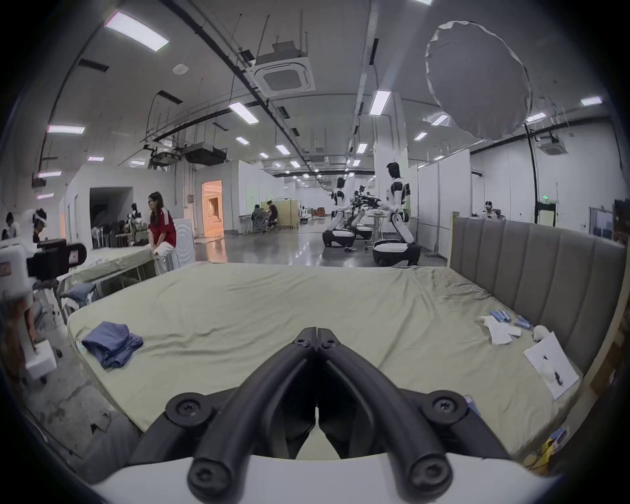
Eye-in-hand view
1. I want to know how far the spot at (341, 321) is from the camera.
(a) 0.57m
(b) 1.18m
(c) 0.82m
a
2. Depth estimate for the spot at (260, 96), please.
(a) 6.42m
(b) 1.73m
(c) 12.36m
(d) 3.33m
d
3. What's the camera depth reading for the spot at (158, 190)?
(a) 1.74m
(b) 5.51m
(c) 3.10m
b
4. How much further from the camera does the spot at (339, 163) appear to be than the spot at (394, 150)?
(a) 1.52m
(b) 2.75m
b
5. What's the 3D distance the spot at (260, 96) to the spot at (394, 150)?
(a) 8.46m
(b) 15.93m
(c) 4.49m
c
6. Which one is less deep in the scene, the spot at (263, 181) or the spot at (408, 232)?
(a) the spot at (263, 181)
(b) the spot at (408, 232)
b
